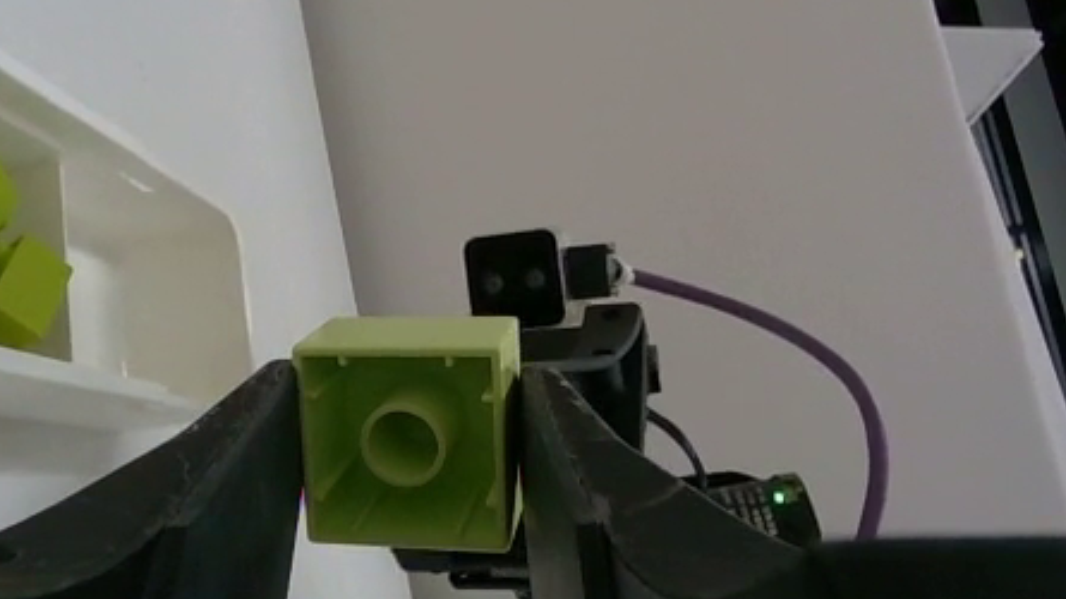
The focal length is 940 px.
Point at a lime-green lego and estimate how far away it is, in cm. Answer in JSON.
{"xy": [406, 463], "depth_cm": 14.0}
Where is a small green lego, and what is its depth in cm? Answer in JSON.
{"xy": [8, 300], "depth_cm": 27.1}
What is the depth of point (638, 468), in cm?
9.9
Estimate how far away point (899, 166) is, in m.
0.797
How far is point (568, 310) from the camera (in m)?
0.385
